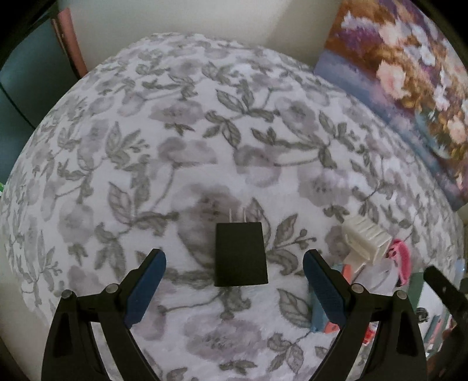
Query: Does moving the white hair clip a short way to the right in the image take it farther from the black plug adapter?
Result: Yes
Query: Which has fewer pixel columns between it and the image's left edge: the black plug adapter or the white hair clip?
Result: The black plug adapter
